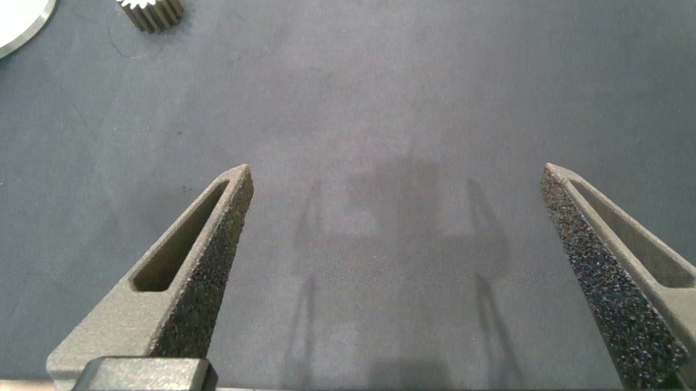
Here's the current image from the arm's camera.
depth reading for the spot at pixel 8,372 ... 8.7 inches.
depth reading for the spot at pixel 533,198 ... 9.3 inches.
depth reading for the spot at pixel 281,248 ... 9.3 inches.
